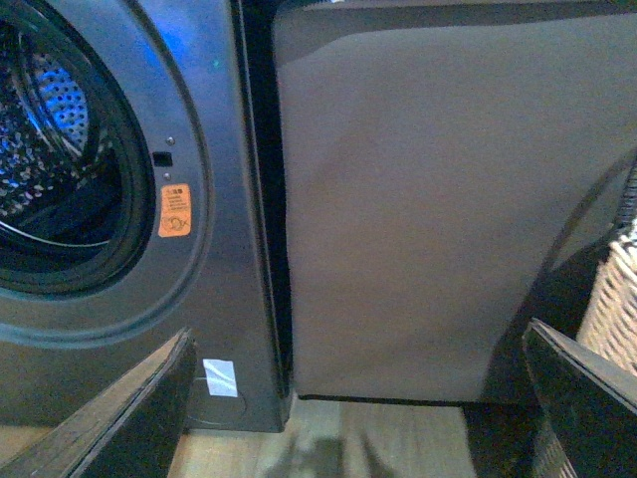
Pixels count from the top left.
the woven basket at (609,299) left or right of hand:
Right.
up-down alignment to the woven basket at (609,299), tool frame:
Down by 0.13 m.
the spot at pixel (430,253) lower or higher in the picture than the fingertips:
Higher.
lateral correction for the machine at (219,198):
Left.
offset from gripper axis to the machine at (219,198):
Left by 0.10 m, down by 0.07 m.
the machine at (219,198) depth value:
0.34 m.
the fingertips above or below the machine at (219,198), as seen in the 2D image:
Below.
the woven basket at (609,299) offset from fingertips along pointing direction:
0.17 m.
